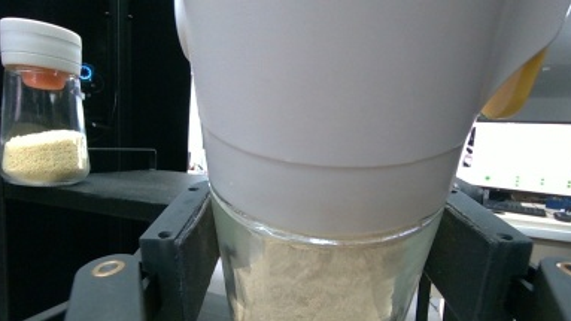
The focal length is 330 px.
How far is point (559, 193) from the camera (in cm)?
144.9
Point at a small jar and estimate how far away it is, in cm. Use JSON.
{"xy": [54, 51], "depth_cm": 27.5}
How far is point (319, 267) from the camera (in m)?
0.072
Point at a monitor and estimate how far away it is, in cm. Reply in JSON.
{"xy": [521, 156], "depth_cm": 151.4}
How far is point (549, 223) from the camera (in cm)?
125.2
